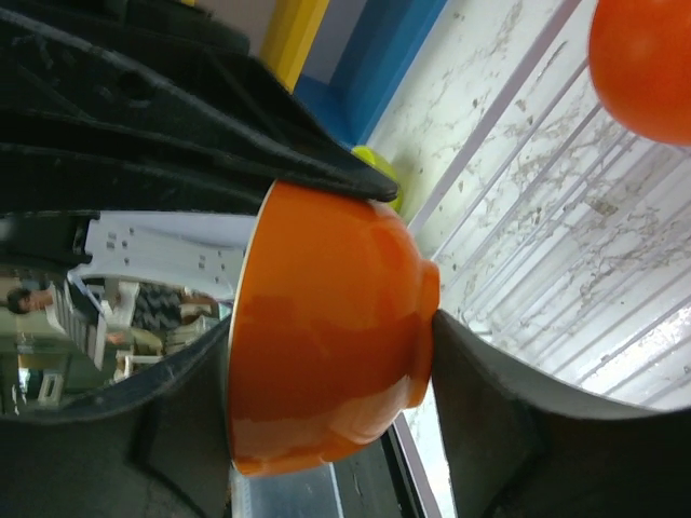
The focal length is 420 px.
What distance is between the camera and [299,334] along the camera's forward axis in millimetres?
111

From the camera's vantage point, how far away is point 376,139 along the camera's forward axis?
23.27 inches

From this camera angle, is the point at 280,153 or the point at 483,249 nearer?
the point at 280,153

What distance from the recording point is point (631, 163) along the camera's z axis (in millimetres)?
282

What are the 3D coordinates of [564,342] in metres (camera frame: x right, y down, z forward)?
(0.160, 0.060, 0.305)

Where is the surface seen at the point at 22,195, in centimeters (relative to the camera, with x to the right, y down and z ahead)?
(-8.4, -1.7, 11.0)

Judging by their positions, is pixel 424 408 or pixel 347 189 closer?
pixel 347 189

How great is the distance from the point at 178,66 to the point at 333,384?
4.33 inches

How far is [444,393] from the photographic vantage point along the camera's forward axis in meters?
0.122

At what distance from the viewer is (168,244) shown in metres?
0.489

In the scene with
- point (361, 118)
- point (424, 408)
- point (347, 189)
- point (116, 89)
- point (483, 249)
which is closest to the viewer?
point (116, 89)

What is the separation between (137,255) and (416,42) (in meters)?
0.418

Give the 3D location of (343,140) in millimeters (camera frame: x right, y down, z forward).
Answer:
(0, -175, 620)

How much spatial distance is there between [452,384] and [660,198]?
0.786ft

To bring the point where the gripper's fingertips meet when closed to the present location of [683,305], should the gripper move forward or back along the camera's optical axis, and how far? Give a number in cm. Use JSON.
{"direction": "forward", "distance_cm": 9.5}

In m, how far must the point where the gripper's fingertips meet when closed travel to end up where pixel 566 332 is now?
0.229

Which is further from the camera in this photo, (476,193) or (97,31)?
(476,193)

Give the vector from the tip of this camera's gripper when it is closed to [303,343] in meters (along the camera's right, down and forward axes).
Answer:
(-0.009, 0.001, -0.038)

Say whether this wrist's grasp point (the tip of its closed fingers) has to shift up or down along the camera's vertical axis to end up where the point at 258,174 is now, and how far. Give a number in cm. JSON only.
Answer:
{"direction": "up", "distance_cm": 4.6}

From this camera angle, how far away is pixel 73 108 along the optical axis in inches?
4.07

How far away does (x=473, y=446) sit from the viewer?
95 millimetres

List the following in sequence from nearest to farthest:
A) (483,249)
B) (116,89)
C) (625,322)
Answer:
(116,89), (625,322), (483,249)

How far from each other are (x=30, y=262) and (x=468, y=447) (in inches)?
17.00

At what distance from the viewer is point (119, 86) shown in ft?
0.345

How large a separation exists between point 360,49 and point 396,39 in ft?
0.361

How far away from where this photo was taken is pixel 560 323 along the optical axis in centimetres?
31.0

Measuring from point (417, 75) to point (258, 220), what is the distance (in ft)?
1.568
